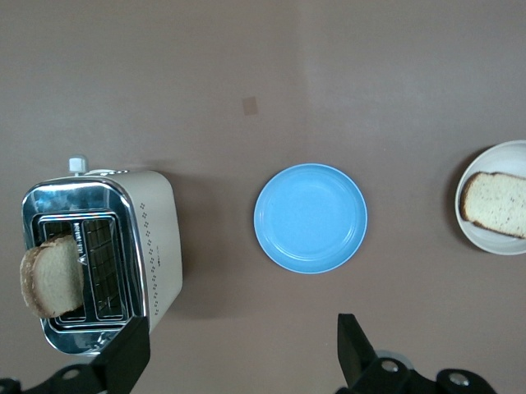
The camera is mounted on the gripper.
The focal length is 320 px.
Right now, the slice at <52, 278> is 350mm from the gripper tips.
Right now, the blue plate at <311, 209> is 421mm from the gripper tips.
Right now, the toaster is 303mm from the gripper tips.
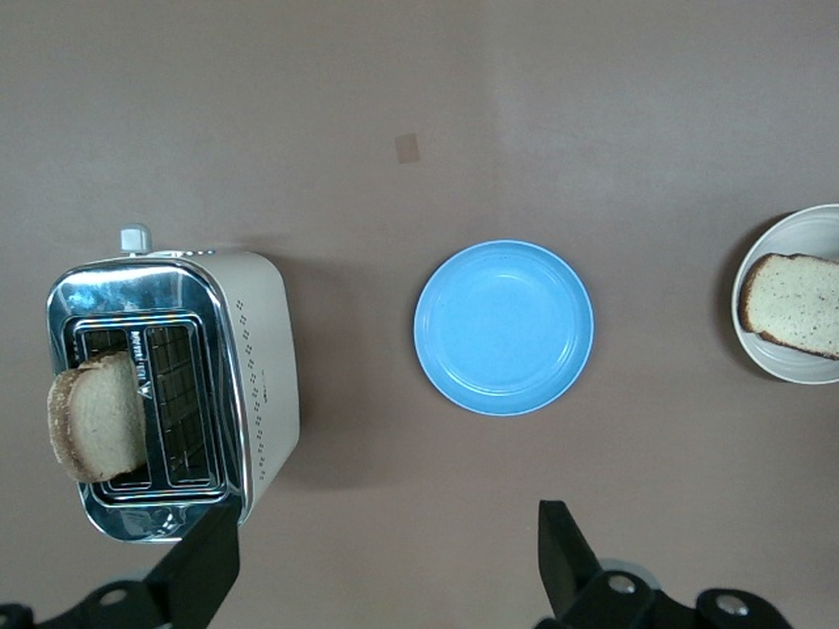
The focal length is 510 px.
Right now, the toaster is 304mm from the gripper tips.
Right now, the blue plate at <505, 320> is 429mm from the gripper tips.
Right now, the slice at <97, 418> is 340mm from the gripper tips.
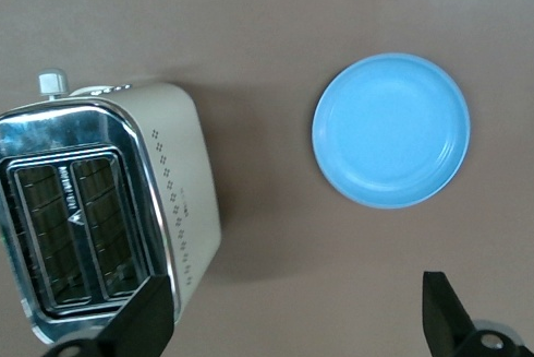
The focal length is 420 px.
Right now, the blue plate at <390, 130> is 400mm from the gripper tips.
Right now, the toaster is 320mm from the gripper tips.
